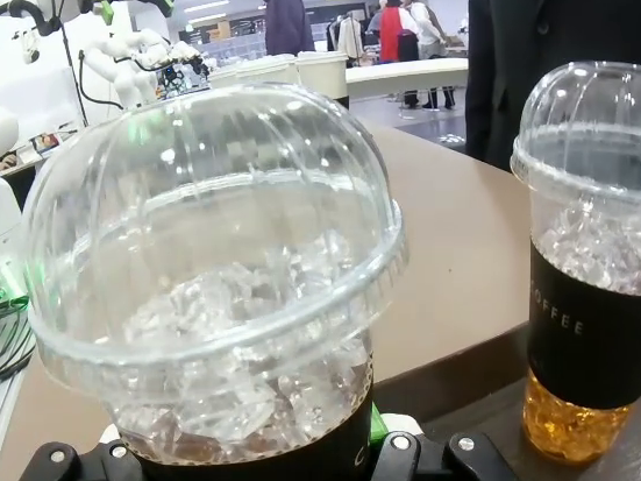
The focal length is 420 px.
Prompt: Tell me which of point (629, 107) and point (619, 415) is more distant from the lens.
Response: Point (619, 415), I'd say.

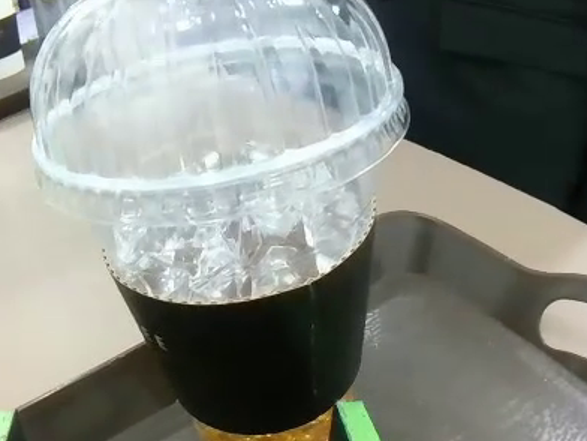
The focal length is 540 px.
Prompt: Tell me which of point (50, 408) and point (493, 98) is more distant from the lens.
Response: Point (493, 98), I'd say.

